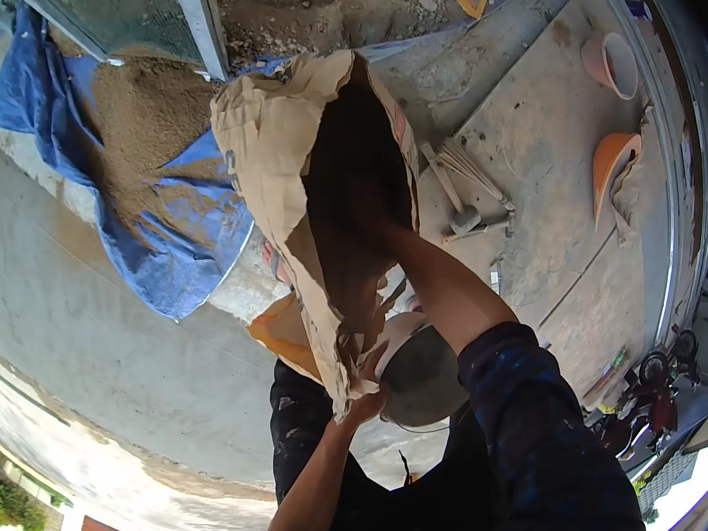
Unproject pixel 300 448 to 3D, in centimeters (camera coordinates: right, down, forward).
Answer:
(-7.6, 28.5, 38.9)

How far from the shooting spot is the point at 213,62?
0.426 meters

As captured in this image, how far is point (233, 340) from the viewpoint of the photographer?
93.9cm

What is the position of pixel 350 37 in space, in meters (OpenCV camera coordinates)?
(0.009, -0.553, 0.556)

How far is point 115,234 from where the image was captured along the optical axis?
0.624m

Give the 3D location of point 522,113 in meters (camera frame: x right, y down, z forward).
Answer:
(0.520, -0.455, 0.695)

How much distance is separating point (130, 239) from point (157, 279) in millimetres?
151

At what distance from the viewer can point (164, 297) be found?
2.471 ft

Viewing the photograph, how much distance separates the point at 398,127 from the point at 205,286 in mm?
696

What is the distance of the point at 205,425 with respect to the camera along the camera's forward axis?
121.6 centimetres

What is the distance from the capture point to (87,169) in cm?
56.5

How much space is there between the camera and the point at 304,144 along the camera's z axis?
152 millimetres

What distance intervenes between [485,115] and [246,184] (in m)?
0.782

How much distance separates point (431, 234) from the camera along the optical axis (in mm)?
850

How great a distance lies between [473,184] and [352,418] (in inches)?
27.70

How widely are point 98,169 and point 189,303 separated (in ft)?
1.659

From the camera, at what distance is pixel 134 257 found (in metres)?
0.666
